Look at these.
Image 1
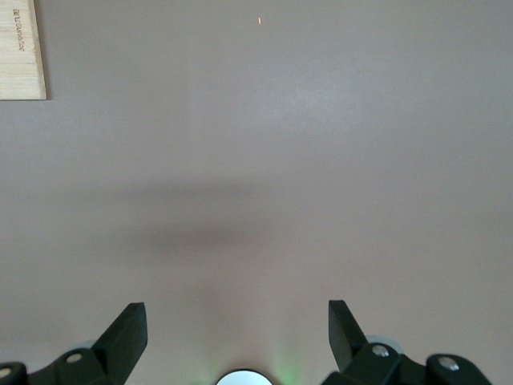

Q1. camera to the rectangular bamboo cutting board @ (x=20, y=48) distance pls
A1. 570mm

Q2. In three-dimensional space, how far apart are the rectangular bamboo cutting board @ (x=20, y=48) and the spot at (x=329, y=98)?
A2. 581mm

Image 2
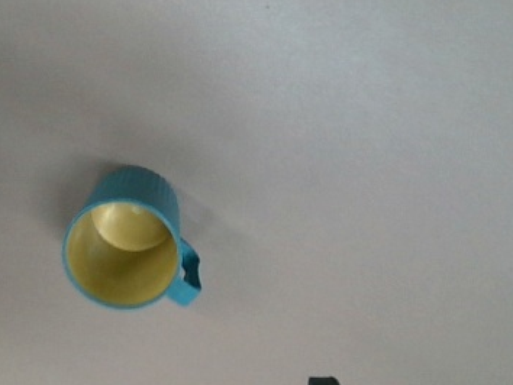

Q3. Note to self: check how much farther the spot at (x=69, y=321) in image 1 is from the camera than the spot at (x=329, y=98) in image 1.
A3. 97mm

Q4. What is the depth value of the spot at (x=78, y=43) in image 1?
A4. 581mm

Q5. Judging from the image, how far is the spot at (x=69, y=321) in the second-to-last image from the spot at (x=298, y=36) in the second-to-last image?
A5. 774mm

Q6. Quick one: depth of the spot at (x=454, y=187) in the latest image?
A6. 482mm

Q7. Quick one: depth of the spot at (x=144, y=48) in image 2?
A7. 423mm

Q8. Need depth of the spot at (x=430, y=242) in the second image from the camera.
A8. 494mm

